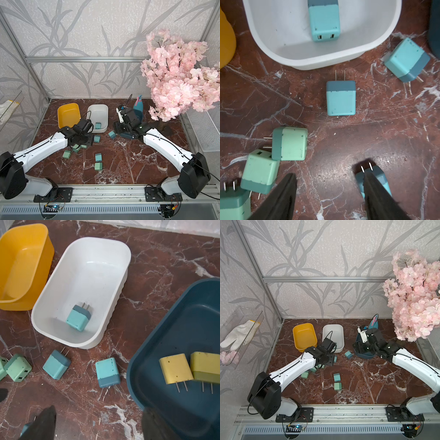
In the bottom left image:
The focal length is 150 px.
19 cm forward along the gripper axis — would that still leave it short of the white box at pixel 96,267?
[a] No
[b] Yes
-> [b] Yes
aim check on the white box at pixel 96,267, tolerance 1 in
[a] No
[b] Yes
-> [a] No
